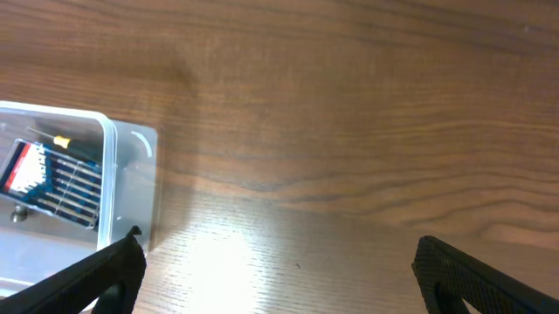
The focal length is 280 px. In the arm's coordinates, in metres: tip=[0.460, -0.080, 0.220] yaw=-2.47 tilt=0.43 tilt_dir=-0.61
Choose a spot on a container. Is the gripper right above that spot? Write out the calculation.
Container: pixel (45, 243)
Spot straight below the gripper: (303, 183)
Error right in the picture ~ -0.343 m
Error up in the picture ~ -0.090 m
Picture right, in the arm's axes = (cos(yaw), sin(yaw)) = (cos(-2.47), sin(-2.47)) = (-0.783, -0.622)
Picture up, in the arm's axes = (-sin(yaw), cos(yaw)) = (0.622, -0.783)
Move = error right * picture right + error up * picture up = -0.343 * (-0.783, -0.622) + (-0.090) * (0.622, -0.783) = (0.213, 0.284) m
Target = tip + move = (0.460, -0.080) + (0.213, 0.284) = (0.673, 0.204) m
Length of the move = sqrt(0.213**2 + 0.284**2) = 0.355 m
Lined up (within 0.02 m)? 0.355 >= 0.02, so no
